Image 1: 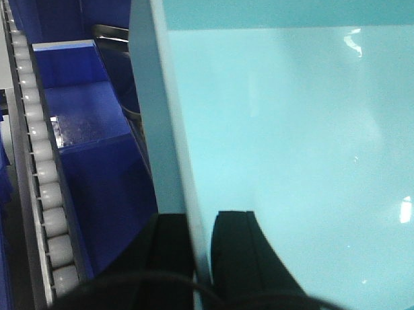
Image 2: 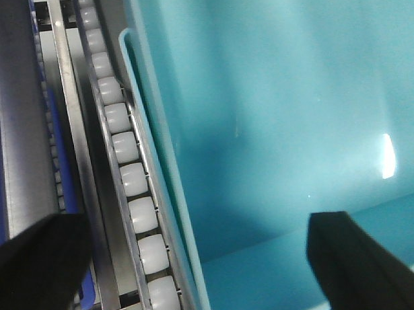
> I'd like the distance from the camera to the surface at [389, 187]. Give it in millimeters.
It's 313 mm away.
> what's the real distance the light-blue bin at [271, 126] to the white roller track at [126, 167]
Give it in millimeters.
Approximately 140 mm.
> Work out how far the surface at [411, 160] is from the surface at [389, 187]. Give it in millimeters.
approx 32 mm
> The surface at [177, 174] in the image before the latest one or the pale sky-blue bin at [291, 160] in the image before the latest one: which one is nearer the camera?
The surface at [177, 174] in the image before the latest one, it seems.
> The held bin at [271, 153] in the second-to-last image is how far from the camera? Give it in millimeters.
About 222 mm.
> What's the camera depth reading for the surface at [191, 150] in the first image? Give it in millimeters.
Roughly 203 mm.
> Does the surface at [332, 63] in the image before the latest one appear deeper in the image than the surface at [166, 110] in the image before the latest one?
yes
